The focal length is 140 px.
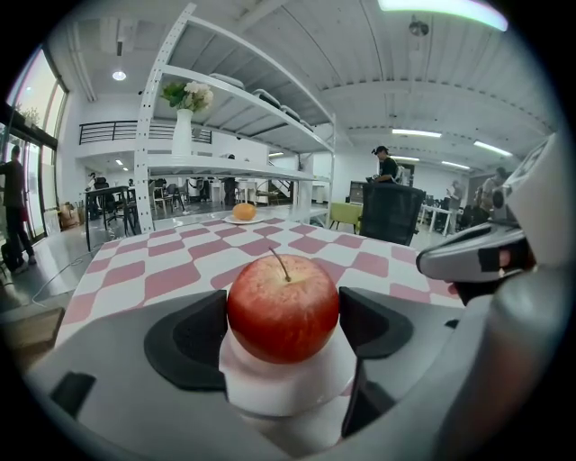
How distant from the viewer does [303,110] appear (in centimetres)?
130.0

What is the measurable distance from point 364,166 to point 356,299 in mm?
5611

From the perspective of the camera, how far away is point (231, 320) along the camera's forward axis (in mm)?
66

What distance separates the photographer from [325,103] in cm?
220.4

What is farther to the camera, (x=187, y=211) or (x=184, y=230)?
(x=187, y=211)

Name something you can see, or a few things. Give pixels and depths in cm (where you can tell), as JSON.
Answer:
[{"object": "orange", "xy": [244, 212], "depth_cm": 46.9}, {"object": "small white plate", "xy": [290, 390]}, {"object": "red apple", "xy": [283, 307], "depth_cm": 6.1}]

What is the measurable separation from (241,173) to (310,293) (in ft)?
3.245

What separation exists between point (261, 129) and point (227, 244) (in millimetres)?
1243

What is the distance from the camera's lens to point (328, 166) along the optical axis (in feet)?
15.374

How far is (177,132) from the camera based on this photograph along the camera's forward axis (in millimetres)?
435

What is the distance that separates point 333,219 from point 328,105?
2.505m

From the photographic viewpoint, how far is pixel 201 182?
3.893 metres

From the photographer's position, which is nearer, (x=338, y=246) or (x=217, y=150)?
(x=338, y=246)

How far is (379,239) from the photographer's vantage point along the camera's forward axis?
108.2 centimetres

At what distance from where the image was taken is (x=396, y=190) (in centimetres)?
82.7

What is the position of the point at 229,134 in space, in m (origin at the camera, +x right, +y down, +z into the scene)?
(-0.546, -0.884, 1.088)

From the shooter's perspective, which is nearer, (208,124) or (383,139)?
(208,124)

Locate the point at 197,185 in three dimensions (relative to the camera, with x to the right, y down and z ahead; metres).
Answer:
(-2.904, -1.344, 3.830)
